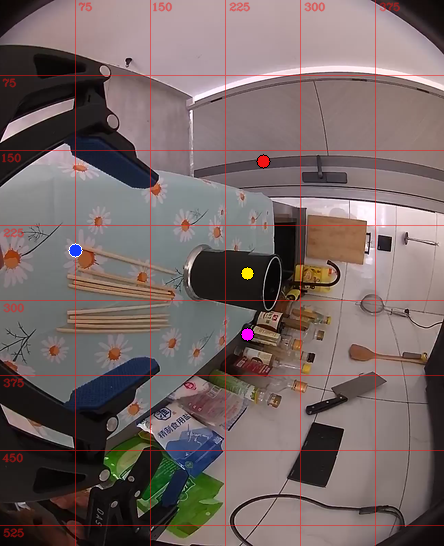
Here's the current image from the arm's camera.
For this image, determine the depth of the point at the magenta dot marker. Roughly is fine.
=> 655 millimeters
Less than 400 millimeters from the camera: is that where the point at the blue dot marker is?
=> Yes
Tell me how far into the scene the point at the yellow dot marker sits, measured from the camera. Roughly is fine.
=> 346 millimeters
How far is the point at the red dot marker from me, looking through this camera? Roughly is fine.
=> 1221 millimeters
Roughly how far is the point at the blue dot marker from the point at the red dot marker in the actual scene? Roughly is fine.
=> 1321 millimeters
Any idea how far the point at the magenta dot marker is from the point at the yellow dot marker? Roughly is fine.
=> 368 millimeters
